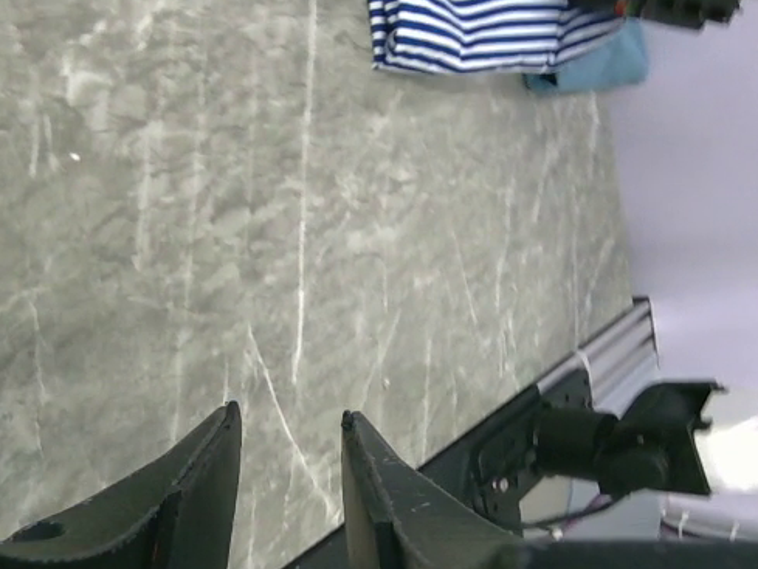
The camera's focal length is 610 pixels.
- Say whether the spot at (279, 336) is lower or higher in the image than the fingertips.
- The spot at (279, 336) is higher in the image.
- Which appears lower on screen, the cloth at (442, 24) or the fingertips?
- In the camera image, the fingertips appear lower than the cloth at (442, 24).
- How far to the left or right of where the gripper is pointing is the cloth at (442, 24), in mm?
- The left/right displacement of the cloth at (442, 24) relative to the tool tip is 90mm right.
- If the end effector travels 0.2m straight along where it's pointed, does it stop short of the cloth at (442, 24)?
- yep
